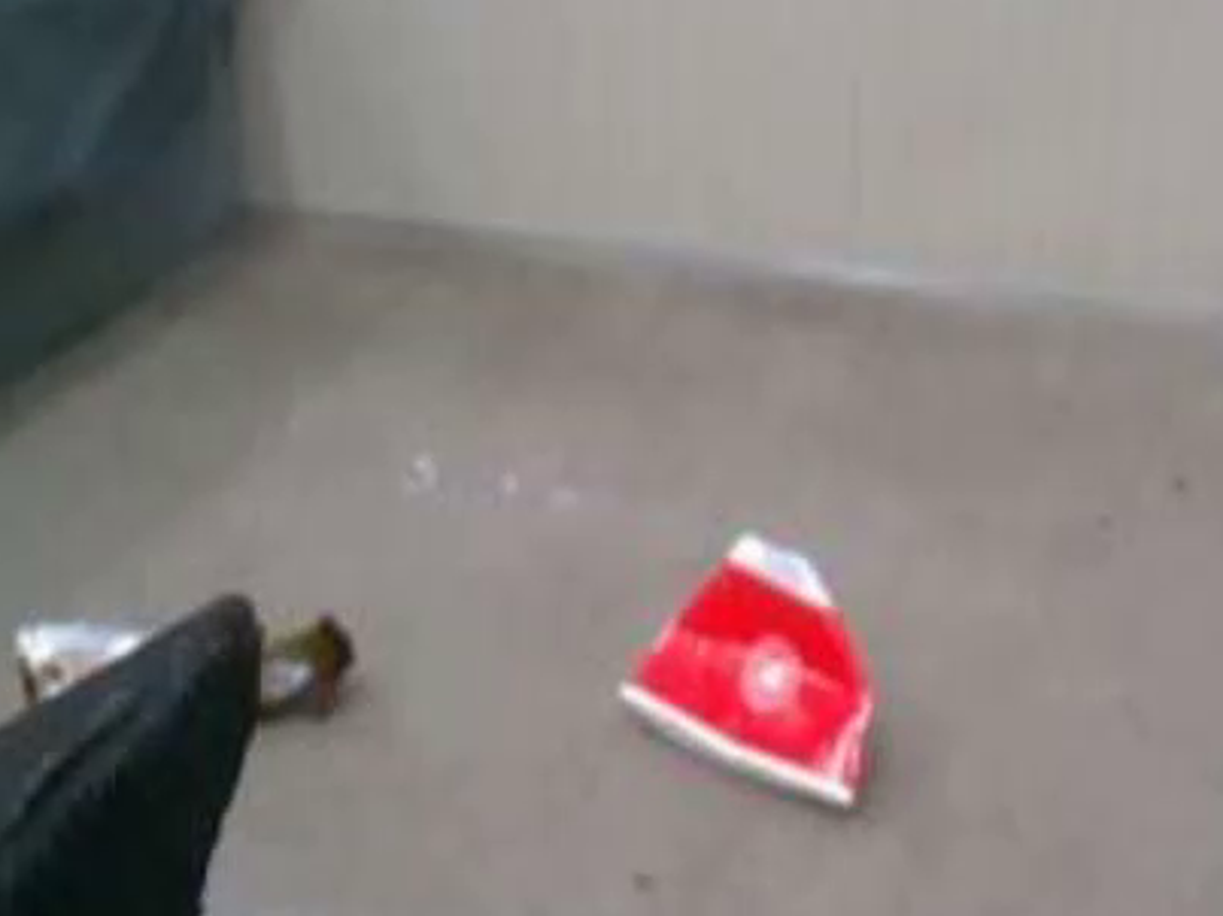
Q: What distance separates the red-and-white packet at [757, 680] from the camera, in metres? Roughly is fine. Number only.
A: 0.89
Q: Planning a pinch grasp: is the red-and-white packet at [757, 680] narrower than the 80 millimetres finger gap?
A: No
